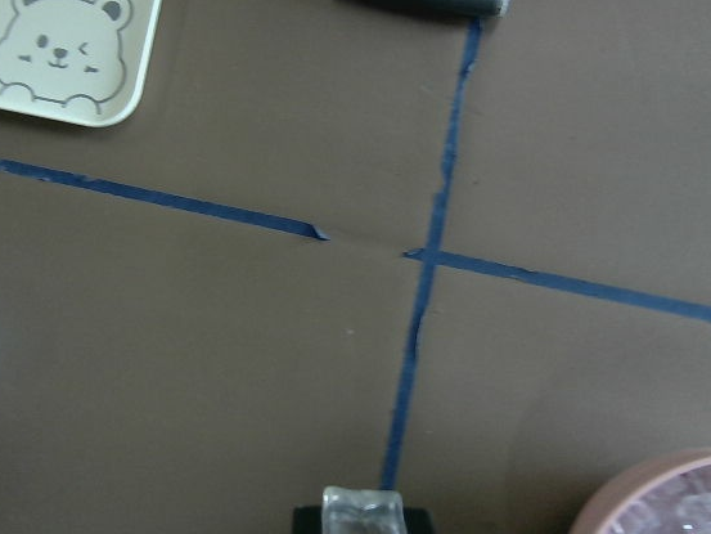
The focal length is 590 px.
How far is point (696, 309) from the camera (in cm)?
39.9
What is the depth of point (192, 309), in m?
0.44
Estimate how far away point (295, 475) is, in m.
0.42
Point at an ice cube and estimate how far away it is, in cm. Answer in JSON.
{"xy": [364, 514], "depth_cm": 15.1}
